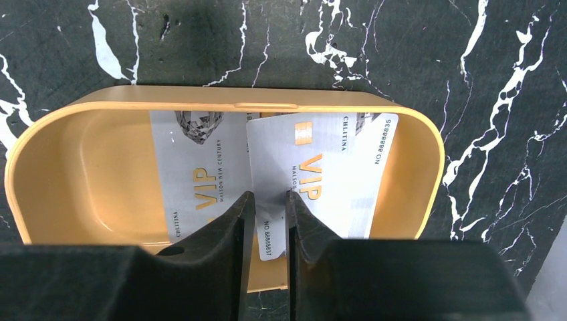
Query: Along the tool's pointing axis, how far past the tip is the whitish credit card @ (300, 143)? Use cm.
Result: 1.6 centimeters
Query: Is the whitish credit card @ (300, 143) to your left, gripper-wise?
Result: No
